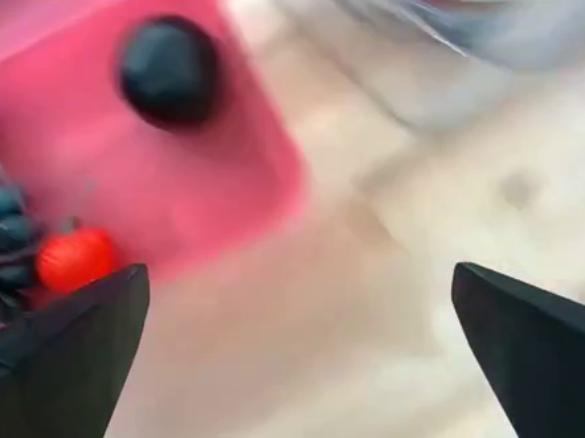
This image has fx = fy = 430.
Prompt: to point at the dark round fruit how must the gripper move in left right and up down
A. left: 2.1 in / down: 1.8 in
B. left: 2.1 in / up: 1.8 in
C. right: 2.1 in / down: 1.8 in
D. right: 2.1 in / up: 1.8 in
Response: B

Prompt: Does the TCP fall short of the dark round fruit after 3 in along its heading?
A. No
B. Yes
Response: B

